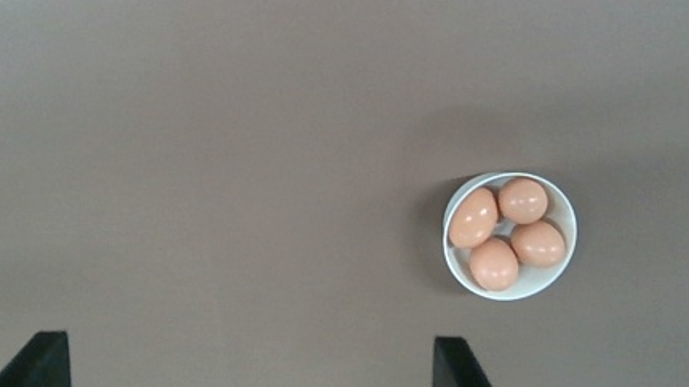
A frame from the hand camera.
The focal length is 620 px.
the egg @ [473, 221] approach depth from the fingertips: 36.8 cm
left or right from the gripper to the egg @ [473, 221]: Right
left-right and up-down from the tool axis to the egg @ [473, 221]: 16.8 cm right, 6.8 cm down
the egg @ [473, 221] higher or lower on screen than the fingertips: Higher
